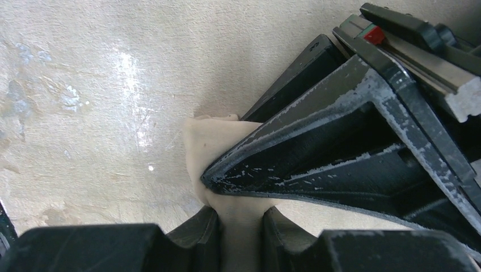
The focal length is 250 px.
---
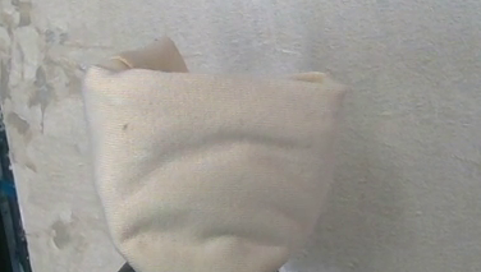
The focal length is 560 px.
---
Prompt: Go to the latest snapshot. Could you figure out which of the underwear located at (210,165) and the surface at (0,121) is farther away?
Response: It would be the surface at (0,121).

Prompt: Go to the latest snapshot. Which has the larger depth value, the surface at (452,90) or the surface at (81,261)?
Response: The surface at (81,261) is deeper.

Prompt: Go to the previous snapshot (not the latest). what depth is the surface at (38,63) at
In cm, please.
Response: Somewhere near 11.4 cm.

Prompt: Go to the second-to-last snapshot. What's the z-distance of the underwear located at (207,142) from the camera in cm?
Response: The underwear located at (207,142) sits about 10.8 cm away.

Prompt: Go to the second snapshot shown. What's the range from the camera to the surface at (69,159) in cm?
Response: Looks like 25.4 cm.

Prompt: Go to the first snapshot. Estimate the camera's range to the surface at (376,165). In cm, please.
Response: About 9.0 cm.

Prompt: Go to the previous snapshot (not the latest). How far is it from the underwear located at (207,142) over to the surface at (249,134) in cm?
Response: Close to 1.9 cm.

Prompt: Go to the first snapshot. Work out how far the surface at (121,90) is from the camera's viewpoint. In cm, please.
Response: Roughly 12.3 cm from the viewpoint.

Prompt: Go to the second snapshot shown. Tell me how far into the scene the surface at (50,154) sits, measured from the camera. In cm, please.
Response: Its depth is about 25.8 cm.

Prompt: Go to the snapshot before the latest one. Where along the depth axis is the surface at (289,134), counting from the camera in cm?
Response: 8.2 cm from the camera.

